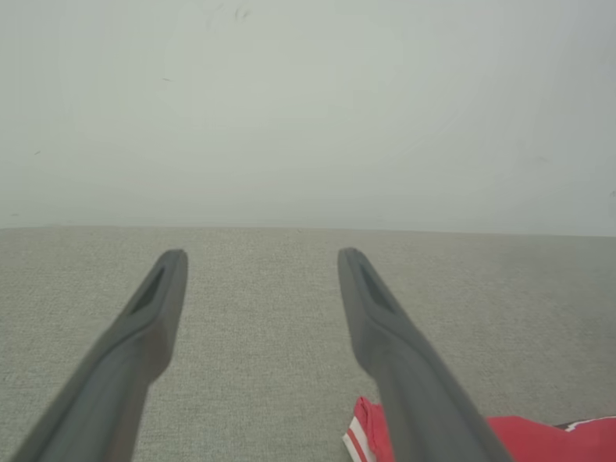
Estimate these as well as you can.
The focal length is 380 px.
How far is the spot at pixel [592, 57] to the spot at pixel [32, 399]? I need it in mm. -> 870 mm.
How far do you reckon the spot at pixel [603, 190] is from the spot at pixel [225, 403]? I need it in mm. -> 847 mm.
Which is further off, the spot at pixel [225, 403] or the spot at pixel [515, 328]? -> The spot at pixel [515, 328].
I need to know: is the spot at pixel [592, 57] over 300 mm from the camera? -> Yes.
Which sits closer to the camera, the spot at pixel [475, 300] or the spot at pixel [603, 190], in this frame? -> The spot at pixel [475, 300].
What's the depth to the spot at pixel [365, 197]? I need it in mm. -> 701 mm.
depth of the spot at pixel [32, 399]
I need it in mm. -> 243 mm.
